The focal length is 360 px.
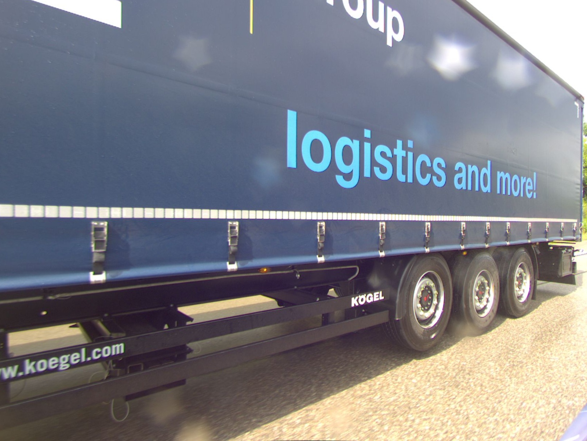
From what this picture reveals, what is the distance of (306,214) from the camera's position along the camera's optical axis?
2557 mm

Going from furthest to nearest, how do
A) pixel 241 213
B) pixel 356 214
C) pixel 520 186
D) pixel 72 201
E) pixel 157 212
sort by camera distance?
1. pixel 520 186
2. pixel 356 214
3. pixel 241 213
4. pixel 157 212
5. pixel 72 201

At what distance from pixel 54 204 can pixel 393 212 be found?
247 cm

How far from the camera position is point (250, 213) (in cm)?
229

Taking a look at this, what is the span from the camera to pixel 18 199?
5.29 ft

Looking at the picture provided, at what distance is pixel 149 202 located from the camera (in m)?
1.89

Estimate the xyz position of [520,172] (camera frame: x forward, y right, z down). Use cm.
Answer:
(506, 326, -66)

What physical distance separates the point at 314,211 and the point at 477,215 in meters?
2.65

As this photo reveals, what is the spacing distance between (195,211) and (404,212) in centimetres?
194

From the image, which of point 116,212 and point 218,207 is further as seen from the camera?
point 218,207

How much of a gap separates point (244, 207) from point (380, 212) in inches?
51.4

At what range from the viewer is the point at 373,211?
2.95 metres

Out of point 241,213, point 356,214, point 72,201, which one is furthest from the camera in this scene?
point 356,214

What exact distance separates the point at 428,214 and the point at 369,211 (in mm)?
963

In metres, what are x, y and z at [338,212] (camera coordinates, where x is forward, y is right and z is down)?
(2.71, 0.34, -0.06)

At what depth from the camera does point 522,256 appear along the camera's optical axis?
17.1 feet

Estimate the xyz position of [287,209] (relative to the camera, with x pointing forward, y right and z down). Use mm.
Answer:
(2461, -38, -73)

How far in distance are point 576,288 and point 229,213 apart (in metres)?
8.28

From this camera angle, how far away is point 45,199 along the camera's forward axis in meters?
1.63

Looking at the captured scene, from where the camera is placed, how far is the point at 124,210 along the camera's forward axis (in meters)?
1.83

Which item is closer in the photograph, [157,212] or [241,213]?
[157,212]

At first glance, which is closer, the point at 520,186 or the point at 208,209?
the point at 208,209

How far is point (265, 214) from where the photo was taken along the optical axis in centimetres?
237
